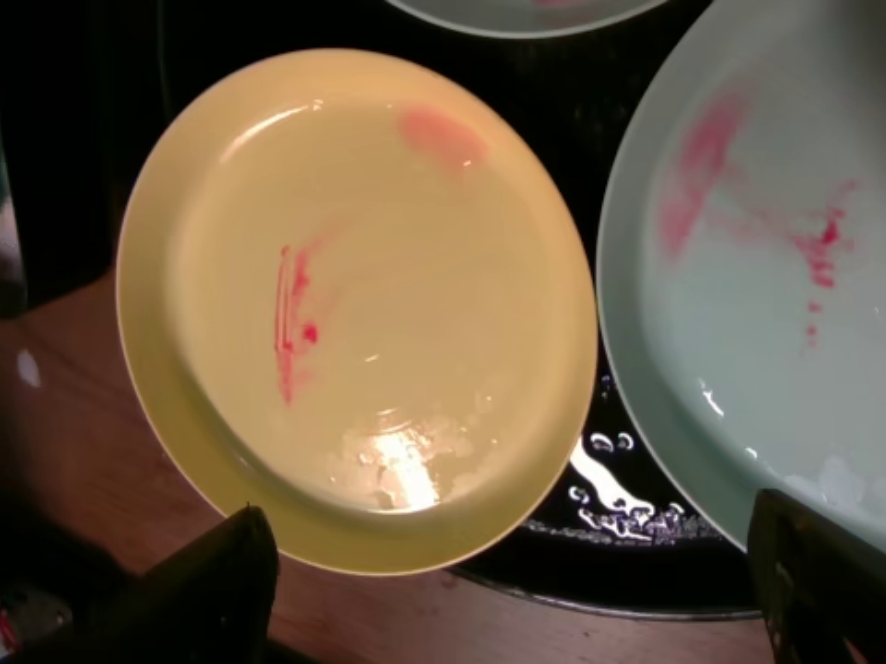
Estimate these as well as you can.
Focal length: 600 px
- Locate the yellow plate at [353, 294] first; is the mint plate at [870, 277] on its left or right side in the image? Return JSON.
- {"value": "right"}
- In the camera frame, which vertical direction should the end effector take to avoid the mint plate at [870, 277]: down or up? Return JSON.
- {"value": "down"}
